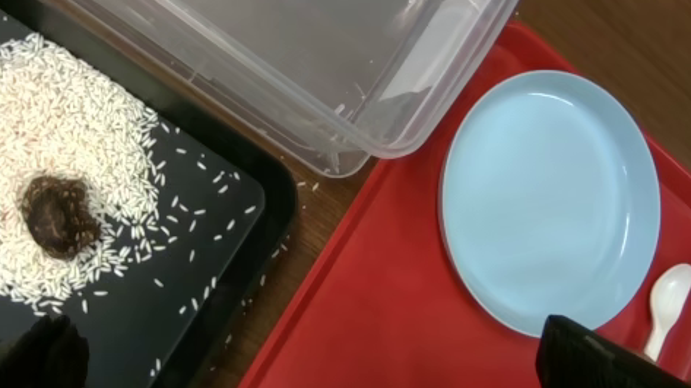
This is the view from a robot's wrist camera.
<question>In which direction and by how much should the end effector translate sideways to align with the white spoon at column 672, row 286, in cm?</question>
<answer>In the left-right direction, the white spoon at column 672, row 286 is displaced from the claw by 28.0 centimetres to the right.</answer>
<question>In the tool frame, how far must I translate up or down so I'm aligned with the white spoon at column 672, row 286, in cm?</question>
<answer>The up/down offset of the white spoon at column 672, row 286 from the tool axis, in gripper coordinates, is 16.7 centimetres down.</answer>
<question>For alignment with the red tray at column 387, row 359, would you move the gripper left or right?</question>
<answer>The red tray at column 387, row 359 is positioned to the gripper's right.</answer>
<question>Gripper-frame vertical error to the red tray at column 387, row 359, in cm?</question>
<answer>The gripper's vertical error to the red tray at column 387, row 359, expressed in its own frame, is 17.2 centimetres down.</answer>
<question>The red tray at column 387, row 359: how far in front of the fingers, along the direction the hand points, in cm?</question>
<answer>In the pointing direction, the distance still to close between the jaws and the red tray at column 387, row 359 is 15.2 centimetres.</answer>
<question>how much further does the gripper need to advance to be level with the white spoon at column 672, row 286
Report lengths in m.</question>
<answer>The fingertips would draw even with the white spoon at column 672, row 286 after a forward move of 0.219 metres.</answer>
